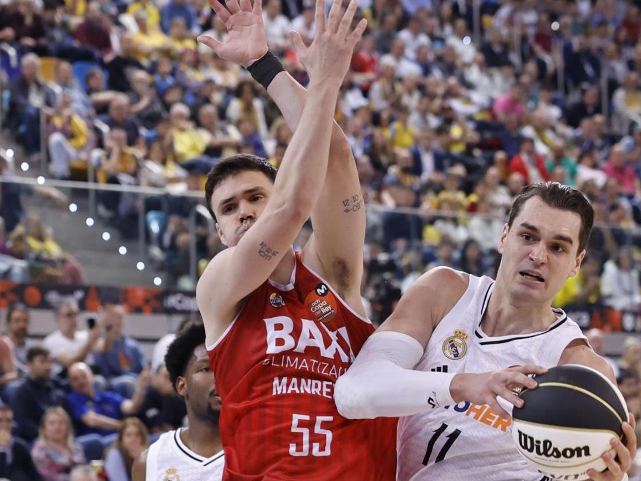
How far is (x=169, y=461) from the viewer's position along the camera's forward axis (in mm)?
5724

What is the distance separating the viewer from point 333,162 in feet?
14.3

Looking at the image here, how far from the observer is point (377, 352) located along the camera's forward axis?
418cm

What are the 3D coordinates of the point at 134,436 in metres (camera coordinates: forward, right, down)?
(8.74, -1.47, 1.55)

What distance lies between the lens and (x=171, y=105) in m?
14.7

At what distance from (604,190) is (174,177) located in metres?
7.10

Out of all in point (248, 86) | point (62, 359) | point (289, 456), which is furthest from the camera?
point (248, 86)

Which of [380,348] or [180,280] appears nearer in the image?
[380,348]

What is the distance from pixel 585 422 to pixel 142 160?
9.90m

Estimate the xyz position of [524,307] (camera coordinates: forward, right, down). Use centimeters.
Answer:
(443, 82, 27)

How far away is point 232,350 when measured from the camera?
428cm

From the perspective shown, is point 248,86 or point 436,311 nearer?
point 436,311

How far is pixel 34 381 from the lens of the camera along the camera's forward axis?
9.48m

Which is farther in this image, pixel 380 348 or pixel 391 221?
pixel 391 221

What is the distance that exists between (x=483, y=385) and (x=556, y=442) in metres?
0.31

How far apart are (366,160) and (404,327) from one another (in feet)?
36.4

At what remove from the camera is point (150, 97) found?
562 inches

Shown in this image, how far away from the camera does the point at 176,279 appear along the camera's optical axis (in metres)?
11.8

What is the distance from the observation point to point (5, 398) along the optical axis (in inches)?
369

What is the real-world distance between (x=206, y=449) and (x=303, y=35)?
40.6ft

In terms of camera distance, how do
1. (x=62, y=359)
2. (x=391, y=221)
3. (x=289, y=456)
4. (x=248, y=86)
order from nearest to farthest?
(x=289, y=456)
(x=62, y=359)
(x=391, y=221)
(x=248, y=86)

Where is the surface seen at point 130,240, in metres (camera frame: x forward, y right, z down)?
(11.26, -1.94, 0.00)

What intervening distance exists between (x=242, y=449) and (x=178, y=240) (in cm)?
734
